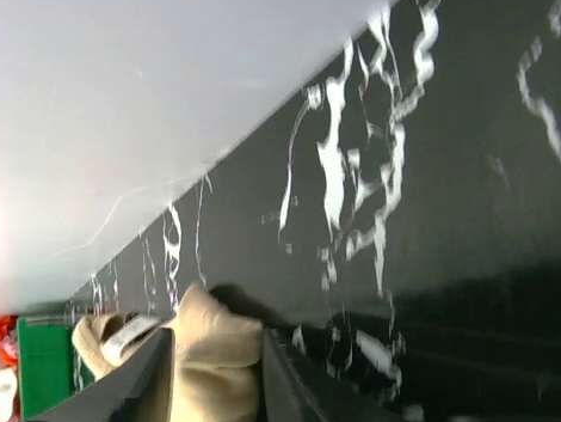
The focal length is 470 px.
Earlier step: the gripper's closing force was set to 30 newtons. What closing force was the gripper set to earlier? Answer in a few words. 30 newtons
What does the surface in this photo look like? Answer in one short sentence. It is a dark surface with white, marble-like streaks.
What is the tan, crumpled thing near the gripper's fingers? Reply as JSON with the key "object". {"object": "cloth"}
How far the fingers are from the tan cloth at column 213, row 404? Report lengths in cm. About 2.3 cm
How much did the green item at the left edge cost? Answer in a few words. Can't tell from the photo.
